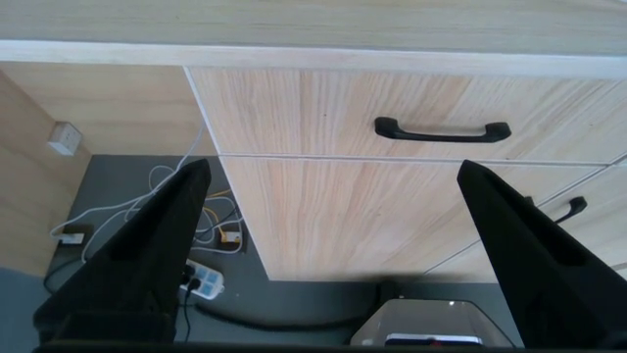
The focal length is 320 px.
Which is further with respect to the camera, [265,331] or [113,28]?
[265,331]

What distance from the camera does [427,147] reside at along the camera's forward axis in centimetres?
33.7

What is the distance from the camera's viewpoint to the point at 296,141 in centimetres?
32.7

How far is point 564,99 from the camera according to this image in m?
0.27

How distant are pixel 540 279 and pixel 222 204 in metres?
1.03

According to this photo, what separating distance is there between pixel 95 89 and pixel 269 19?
83.3 cm

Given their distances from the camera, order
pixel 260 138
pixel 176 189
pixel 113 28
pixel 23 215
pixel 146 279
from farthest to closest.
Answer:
1. pixel 23 215
2. pixel 260 138
3. pixel 113 28
4. pixel 176 189
5. pixel 146 279

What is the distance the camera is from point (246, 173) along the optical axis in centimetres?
38.2

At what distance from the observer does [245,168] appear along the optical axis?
14.69 inches

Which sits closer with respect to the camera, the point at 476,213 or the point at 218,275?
the point at 476,213

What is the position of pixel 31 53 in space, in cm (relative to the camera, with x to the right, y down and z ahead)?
(-19.6, -8.8, 22.4)

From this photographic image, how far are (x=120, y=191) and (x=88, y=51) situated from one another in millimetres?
967

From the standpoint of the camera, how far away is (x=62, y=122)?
0.96m

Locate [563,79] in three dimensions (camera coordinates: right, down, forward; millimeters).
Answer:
(193, -78, 253)

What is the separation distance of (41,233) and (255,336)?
0.68m

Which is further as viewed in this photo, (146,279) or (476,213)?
(476,213)

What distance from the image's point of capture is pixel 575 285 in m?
0.07

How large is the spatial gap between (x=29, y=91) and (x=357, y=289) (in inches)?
41.43

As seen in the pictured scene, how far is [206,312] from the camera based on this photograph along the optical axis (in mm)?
924

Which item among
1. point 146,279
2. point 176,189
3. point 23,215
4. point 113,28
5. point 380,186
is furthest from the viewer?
point 23,215

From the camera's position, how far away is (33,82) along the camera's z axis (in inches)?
32.64

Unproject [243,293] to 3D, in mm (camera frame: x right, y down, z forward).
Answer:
(-210, 330, 950)

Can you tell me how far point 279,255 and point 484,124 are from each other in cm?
50.5
